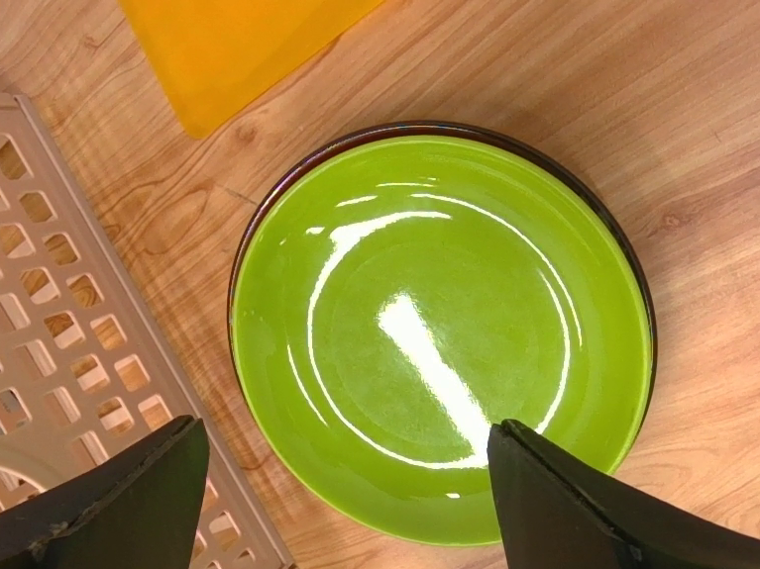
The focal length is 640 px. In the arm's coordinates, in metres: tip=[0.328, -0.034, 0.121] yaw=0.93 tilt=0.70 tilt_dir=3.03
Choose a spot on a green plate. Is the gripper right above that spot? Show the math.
Green plate: pixel (439, 298)
Going straight down, the gripper lands at: (449, 329)
Offset right in the image: about -0.004 m
Offset up in the image: about 0.012 m
Image right, in the arm's axes = (cos(yaw), sin(yaw)) = (cos(0.93), sin(0.93)) = (0.598, 0.802)
Image up, in the arm's axes = (-sin(yaw), cos(yaw)) = (-0.802, 0.598)
Move = offset right * image right + offset up * image up = -0.004 * (0.598, 0.802) + 0.012 * (-0.802, 0.598) = (-0.012, 0.004) m
Goal = tip + move = (0.328, -0.034) + (-0.012, 0.004) = (0.316, -0.030) m
Distance to move = sqrt((-0.012)^2 + 0.004^2) = 0.013 m
Lined up (within 0.02 m)? 0.013 < 0.02, so yes
